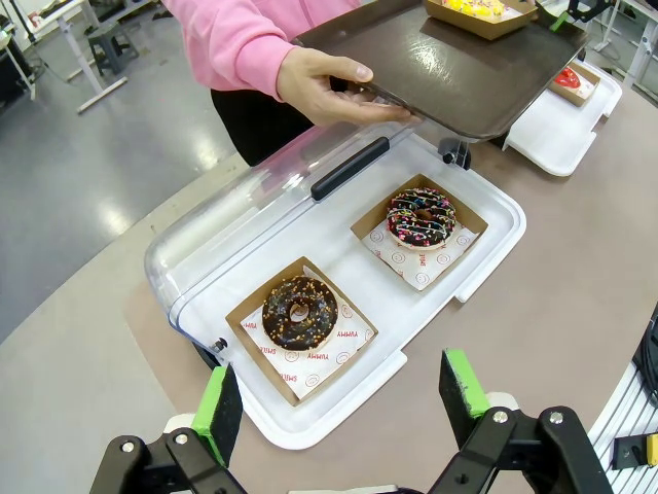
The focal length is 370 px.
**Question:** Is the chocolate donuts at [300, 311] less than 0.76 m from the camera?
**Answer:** Yep

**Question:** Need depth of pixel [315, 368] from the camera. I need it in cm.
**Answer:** 43.1 cm

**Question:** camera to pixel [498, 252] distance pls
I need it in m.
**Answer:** 0.460 m

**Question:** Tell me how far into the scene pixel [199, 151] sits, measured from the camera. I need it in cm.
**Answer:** 196.1 cm

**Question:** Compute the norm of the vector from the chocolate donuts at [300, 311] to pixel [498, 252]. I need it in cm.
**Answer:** 26.9 cm

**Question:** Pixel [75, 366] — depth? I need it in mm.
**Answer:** 1363 mm

